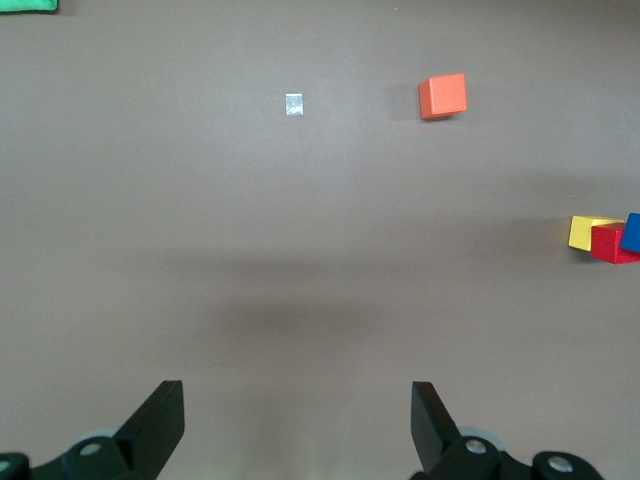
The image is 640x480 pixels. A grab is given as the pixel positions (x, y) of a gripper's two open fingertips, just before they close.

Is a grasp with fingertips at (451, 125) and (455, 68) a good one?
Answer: Yes

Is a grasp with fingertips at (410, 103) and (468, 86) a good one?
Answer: Yes

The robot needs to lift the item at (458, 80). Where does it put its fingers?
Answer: [[411, 106], [467, 90]]

